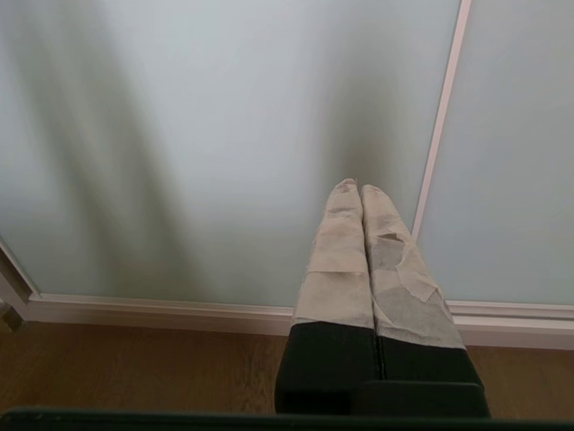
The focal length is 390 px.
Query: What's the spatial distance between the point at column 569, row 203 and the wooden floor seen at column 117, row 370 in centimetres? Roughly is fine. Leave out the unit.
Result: 91
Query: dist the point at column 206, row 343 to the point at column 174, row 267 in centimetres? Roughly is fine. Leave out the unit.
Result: 20
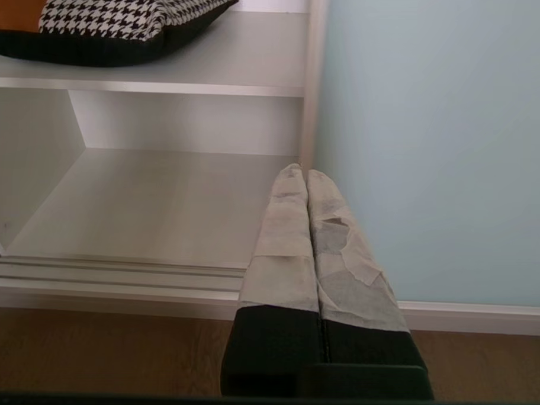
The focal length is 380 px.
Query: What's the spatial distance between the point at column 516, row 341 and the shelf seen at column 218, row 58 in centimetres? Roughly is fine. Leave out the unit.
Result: 86
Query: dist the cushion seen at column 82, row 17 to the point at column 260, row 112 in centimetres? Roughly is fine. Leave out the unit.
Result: 58
